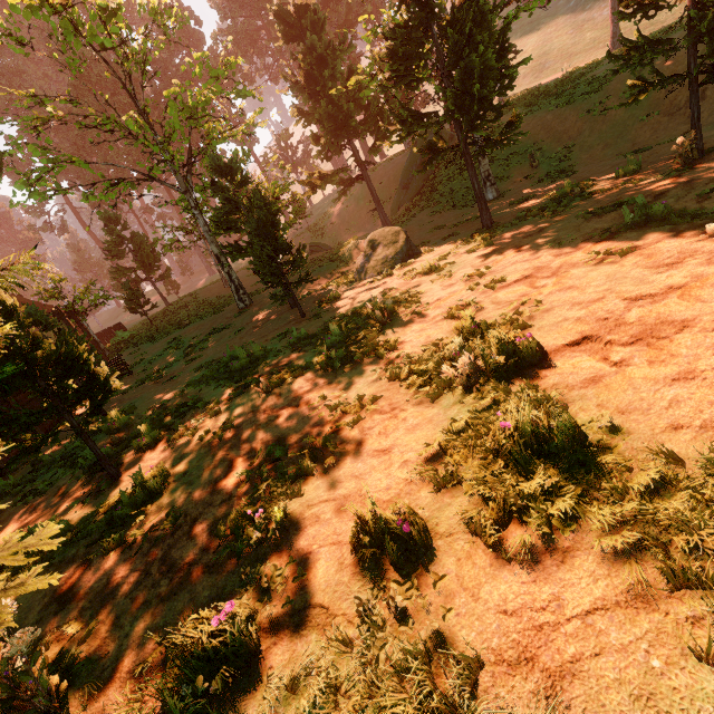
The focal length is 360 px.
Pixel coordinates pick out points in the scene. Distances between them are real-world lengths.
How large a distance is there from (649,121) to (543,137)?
476cm

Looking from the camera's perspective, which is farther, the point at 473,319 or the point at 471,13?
the point at 471,13

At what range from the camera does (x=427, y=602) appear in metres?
2.51

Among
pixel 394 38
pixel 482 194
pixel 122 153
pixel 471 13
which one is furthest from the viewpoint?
pixel 122 153

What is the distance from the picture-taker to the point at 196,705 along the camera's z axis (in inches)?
91.4

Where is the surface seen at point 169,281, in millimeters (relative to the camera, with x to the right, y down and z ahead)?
(-22116, -8859, 42000)

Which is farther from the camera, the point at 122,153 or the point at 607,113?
the point at 122,153

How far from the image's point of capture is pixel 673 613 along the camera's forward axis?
1918 mm

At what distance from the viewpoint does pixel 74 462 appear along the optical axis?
820 centimetres

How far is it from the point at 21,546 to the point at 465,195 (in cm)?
2157

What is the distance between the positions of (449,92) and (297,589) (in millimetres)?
11482

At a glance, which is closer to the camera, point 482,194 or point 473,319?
point 473,319

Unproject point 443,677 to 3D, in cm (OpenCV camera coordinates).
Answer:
(51, 188, 210)

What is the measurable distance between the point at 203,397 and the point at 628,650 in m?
8.81

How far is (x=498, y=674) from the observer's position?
2.01m

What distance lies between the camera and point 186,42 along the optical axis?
4272 centimetres

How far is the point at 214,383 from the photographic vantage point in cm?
960

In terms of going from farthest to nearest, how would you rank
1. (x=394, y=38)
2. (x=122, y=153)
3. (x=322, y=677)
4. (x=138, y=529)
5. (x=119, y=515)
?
(x=122, y=153), (x=394, y=38), (x=119, y=515), (x=138, y=529), (x=322, y=677)

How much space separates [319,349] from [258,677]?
6.33m

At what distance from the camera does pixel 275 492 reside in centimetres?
433

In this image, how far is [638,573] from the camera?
2.11 meters

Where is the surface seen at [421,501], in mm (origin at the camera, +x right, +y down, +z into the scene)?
(599, 1350, 3336)

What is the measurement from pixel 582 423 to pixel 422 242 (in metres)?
13.1
